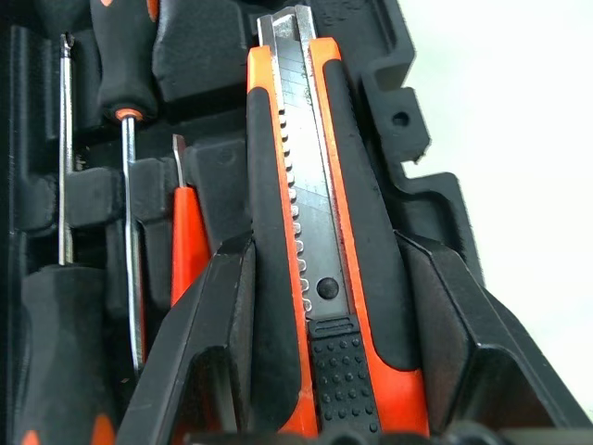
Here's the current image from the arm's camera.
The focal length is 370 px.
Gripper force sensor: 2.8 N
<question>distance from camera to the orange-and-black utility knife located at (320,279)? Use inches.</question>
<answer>3.3 in</answer>
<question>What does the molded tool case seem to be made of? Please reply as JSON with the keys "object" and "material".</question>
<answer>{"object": "molded tool case", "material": "plastic"}</answer>
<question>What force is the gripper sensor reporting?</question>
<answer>The gripper force sensor reads 2.8 N.</answer>
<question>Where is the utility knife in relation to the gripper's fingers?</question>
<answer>Between the two fingers</answer>
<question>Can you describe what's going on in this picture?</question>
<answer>A gripper with two dark fingers is positioned around an orange-and-black utility knife. Below and to the left is a black molded tool case holding several slim tools with metal shafts or tips. The surface on the right is plain and pale.</answer>
